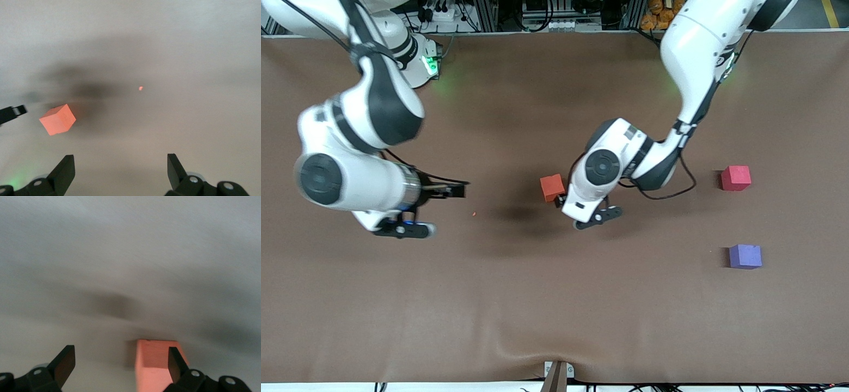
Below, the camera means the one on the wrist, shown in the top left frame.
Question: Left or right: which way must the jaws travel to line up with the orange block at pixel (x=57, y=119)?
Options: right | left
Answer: left

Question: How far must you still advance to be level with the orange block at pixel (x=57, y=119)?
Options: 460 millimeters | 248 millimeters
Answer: 248 millimeters

